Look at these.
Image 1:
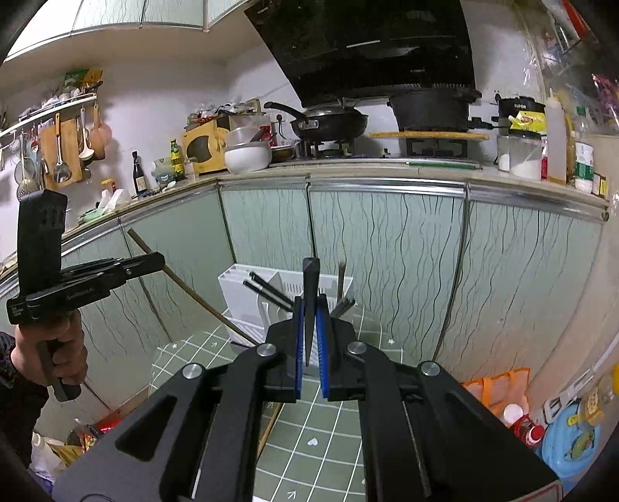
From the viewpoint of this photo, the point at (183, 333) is 34.5 inches away.
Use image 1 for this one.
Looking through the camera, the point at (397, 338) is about 28.3 inches away.
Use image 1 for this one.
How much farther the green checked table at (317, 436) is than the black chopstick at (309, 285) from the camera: 7.1 inches.
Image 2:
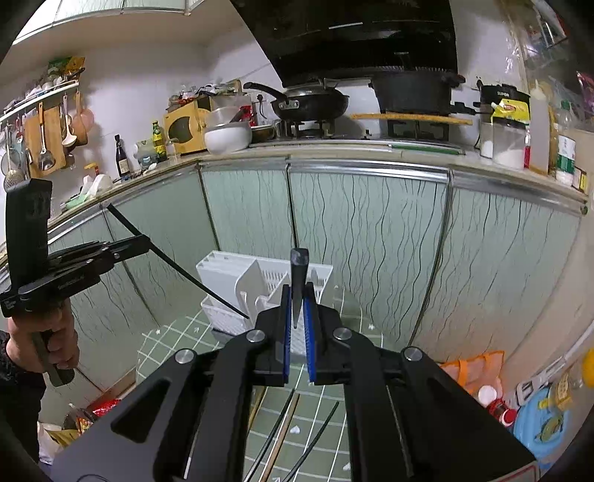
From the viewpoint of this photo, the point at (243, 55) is 43.4 inches away.
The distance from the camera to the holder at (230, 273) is 14.4 inches.
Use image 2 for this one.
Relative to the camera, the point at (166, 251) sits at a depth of 32.4 inches.
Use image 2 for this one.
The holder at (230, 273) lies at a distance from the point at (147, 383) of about 12.7 inches.
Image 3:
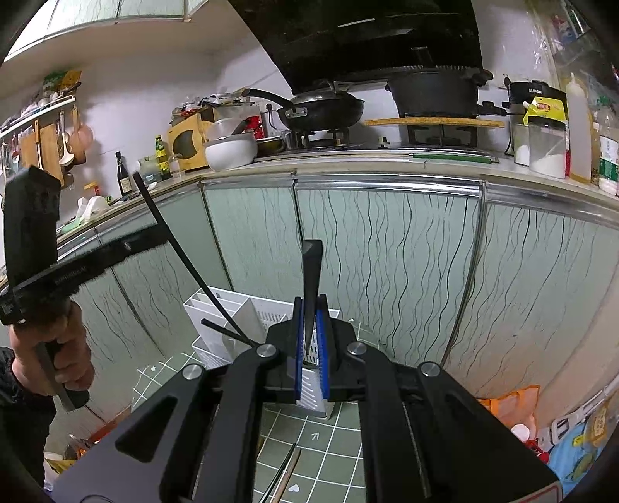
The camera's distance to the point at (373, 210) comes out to 20.0 inches.
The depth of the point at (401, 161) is 16.8 inches.
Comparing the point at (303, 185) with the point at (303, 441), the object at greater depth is the point at (303, 185).
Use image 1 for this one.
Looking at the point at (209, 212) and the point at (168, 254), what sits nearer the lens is the point at (168, 254).
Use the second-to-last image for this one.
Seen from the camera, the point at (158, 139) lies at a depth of 43.6 inches.
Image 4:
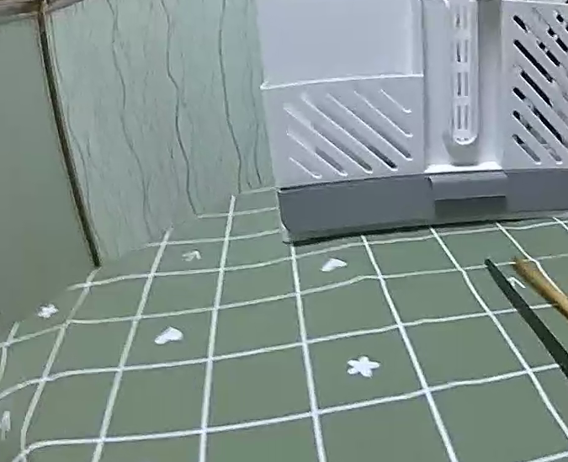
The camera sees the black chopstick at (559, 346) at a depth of 8.4 inches.
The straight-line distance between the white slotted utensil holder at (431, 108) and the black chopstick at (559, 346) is 7.1 inches.
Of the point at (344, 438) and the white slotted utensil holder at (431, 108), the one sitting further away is the white slotted utensil holder at (431, 108).
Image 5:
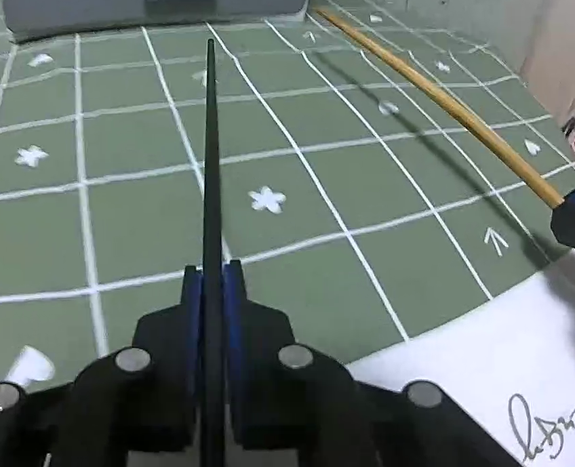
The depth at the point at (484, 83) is 11.6 inches.
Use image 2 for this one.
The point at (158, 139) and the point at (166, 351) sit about 47.8 inches from each other.
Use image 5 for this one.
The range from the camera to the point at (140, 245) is 5.6 inches.
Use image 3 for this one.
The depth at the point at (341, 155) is 21.5 inches.
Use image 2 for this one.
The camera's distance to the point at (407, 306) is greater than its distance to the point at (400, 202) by 4.4 inches.
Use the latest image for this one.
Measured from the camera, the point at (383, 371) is 5.1 inches away.
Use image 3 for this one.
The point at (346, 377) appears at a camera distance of 2.8 inches.
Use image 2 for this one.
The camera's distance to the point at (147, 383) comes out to 2.0 inches.
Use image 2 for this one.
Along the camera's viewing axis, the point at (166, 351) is 16.3 inches out.
